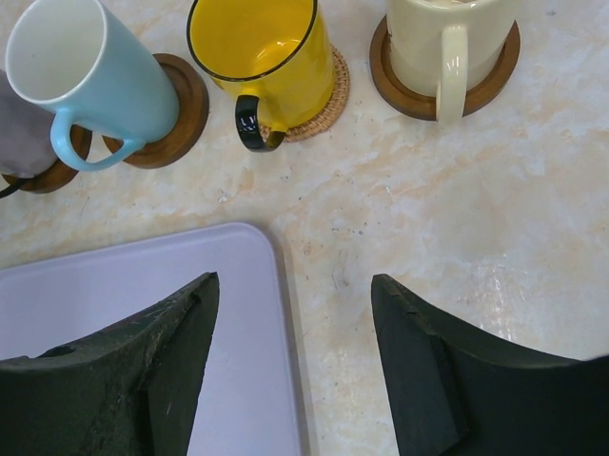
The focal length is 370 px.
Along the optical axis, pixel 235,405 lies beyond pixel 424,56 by 56 millimetres.
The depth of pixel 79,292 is 338 millimetres.
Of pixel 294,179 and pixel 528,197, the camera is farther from pixel 294,179.
